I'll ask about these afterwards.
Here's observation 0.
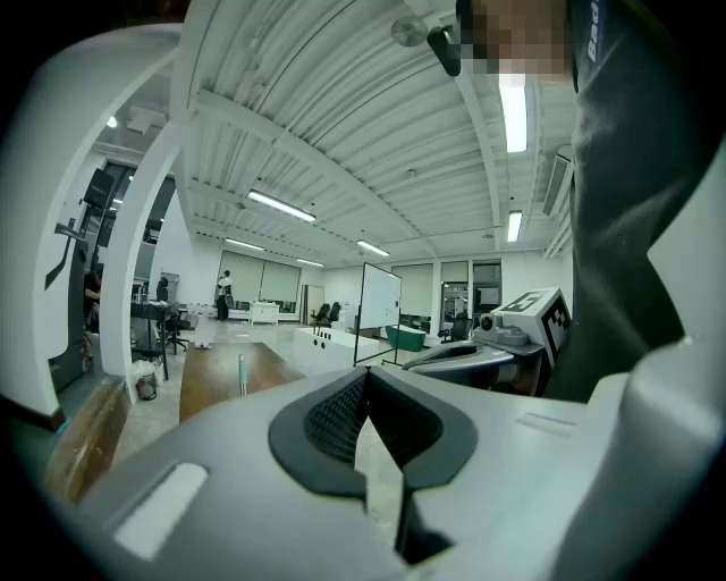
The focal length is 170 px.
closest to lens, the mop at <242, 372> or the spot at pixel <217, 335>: mop at <242, 372>
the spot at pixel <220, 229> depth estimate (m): 3.80
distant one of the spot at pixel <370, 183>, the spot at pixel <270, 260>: spot at pixel <270, 260>
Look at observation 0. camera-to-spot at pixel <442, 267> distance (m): 4.62
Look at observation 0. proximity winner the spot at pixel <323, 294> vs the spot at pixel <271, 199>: spot at pixel <271, 199>
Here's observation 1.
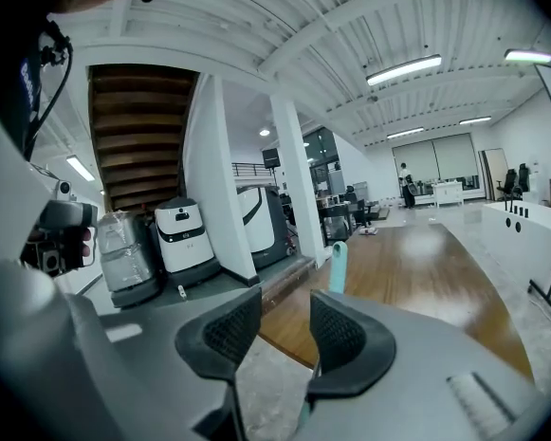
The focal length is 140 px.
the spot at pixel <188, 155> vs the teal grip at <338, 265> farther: spot at pixel <188, 155>
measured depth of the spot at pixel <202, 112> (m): 1.44
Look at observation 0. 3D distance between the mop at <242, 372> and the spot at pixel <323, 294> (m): 5.89
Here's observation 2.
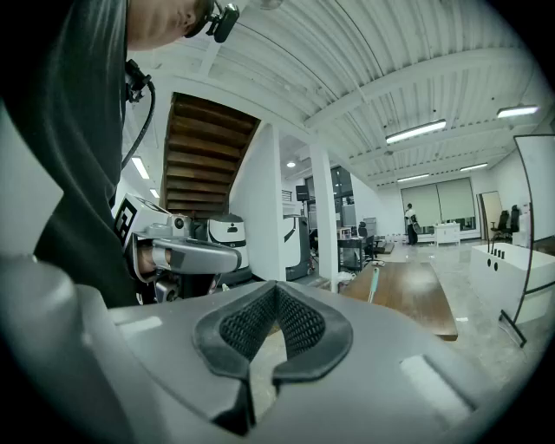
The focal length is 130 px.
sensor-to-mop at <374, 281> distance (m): 0.42
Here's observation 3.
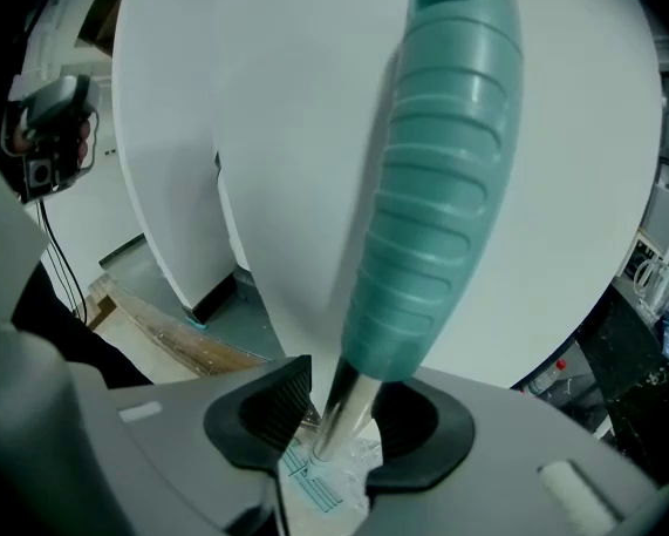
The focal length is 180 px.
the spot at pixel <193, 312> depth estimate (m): 0.73
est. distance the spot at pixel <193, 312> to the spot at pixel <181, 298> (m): 0.10
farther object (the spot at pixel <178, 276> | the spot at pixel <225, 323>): spot at pixel <225, 323>
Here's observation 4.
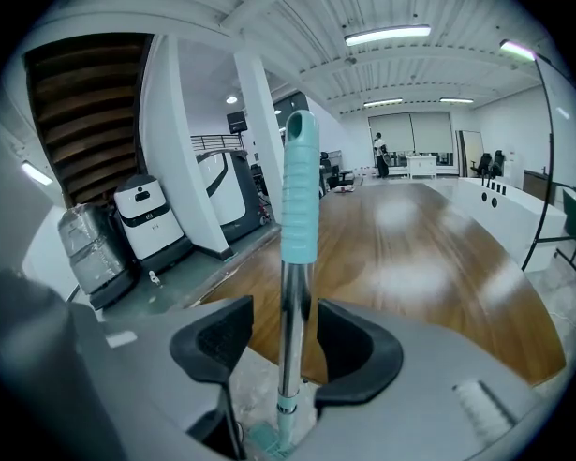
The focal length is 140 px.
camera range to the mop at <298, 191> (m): 0.08
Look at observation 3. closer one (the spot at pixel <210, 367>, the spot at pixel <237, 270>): spot at pixel <210, 367>
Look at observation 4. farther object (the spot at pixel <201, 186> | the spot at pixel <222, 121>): spot at pixel <222, 121>
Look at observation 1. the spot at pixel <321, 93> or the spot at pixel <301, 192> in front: spot at pixel <301, 192>
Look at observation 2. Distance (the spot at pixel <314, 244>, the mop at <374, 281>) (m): 3.36
